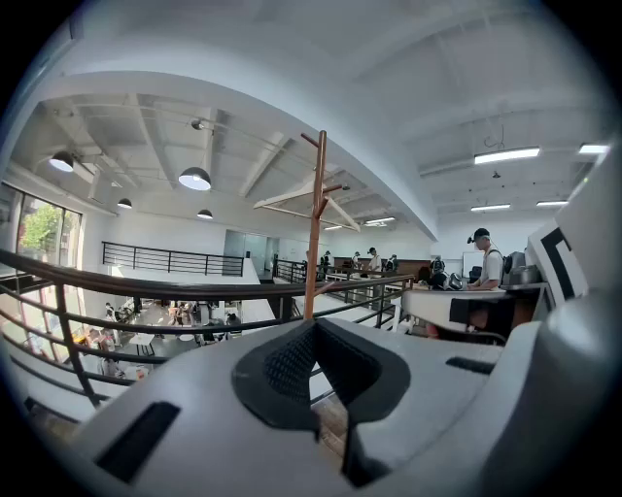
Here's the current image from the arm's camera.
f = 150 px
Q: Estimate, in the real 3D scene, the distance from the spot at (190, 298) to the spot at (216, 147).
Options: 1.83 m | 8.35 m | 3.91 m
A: 3.91 m
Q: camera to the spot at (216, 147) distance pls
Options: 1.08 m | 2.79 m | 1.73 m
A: 2.79 m
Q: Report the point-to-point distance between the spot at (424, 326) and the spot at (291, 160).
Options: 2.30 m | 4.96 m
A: 4.96 m
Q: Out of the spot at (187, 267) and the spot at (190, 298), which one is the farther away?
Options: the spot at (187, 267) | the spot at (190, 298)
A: the spot at (187, 267)
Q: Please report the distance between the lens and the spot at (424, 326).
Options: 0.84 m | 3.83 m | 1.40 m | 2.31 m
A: 2.31 m
